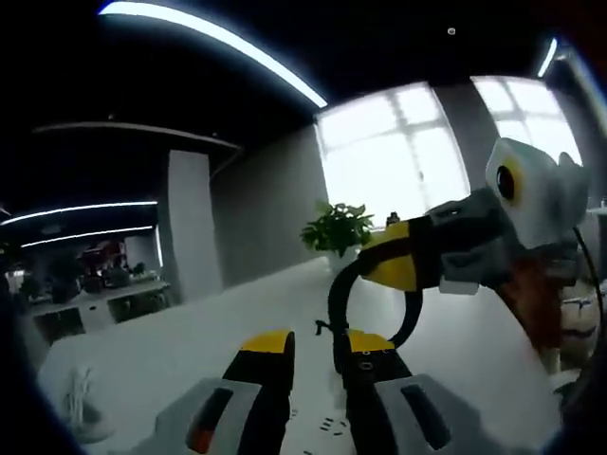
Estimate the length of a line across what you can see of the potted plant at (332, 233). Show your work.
Actual size ≈ 30.4 cm
Endpoints: (317, 250), (359, 206)
Size in pixels = √((359 - 317)² + (250 - 206)²) = 61 px
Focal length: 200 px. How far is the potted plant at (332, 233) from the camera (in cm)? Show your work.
Depth = focal length · actual size / size in pixels = 200 · 30.4 / 61 = 99.7 cm
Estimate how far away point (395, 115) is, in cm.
195.2
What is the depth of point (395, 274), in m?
0.143
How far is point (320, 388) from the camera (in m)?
0.224
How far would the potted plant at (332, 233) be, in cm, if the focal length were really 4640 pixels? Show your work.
Depth = focal length · actual size / size in pixels = 4640 · 30.4 / 61 = 2312.4 cm
